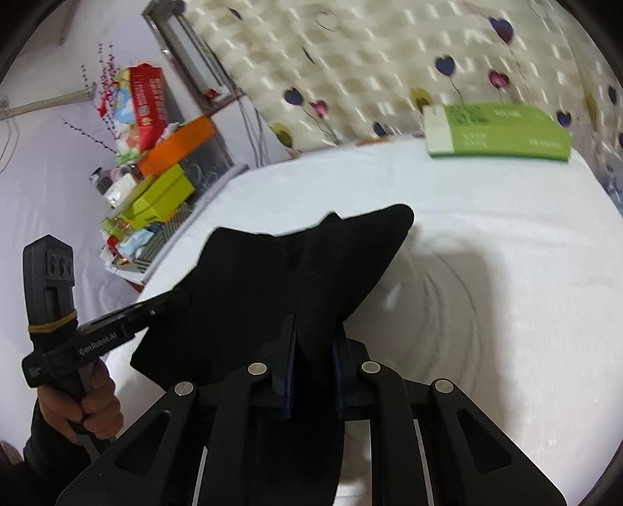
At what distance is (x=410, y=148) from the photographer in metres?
0.326

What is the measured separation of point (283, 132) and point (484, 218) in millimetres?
434

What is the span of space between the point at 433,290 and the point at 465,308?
30 mm

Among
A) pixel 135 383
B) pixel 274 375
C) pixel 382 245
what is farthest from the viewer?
pixel 135 383

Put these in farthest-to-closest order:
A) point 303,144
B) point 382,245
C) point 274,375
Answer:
point 303,144
point 382,245
point 274,375

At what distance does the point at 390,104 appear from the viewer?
0.397 meters

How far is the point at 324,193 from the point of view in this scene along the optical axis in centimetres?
32.7

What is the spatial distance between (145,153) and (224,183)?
279mm

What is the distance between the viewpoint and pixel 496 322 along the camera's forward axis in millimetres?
126

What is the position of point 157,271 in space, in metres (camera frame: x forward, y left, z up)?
(0.403, 0.296, -0.019)

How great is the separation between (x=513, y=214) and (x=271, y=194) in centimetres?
35.7

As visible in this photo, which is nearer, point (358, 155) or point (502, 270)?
point (502, 270)

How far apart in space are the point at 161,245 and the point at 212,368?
464 mm

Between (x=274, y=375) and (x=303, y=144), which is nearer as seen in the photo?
(x=274, y=375)

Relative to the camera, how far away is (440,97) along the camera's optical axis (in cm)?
33.5

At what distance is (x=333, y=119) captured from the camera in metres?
0.456

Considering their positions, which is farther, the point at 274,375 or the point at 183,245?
the point at 183,245

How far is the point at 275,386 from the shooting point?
0.230 feet

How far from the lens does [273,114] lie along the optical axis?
0.435 metres

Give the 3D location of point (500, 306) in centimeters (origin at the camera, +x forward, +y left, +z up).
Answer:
(13.1, -13.8, -3.3)

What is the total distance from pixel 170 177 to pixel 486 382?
28.10 inches

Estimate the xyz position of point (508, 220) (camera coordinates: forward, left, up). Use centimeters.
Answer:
(16.9, -19.0, 3.9)

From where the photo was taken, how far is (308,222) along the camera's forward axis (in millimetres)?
295
